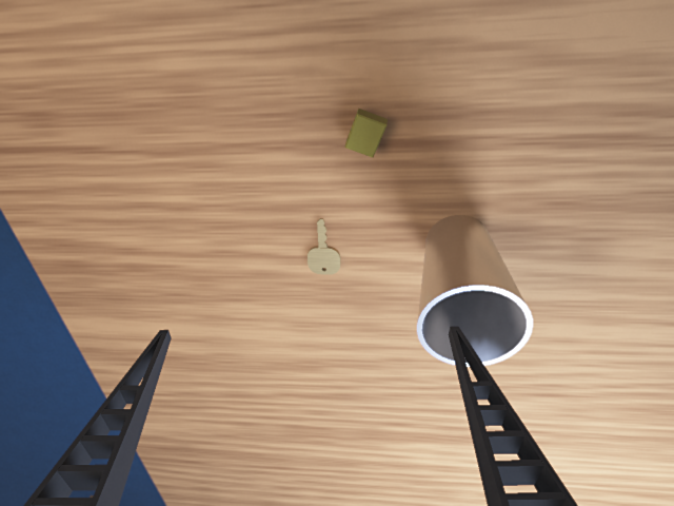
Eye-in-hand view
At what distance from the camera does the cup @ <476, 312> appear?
13.1 in
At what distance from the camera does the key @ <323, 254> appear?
15.0 in
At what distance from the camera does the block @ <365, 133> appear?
12.1 in
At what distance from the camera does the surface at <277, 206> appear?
14.3 in
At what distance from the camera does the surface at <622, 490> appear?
21.2 in
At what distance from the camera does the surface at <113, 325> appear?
18.2 in
